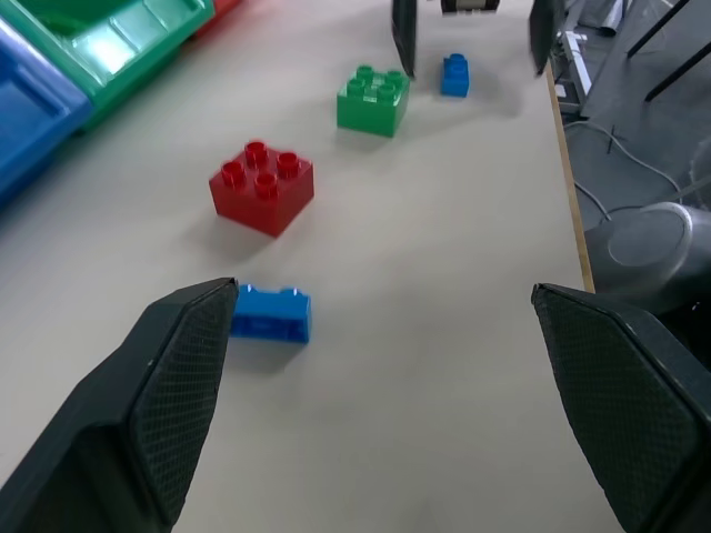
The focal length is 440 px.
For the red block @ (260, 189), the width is 3.8 cm.
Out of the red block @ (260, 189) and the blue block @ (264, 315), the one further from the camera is the red block.
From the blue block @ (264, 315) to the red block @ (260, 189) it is 5.6 cm.
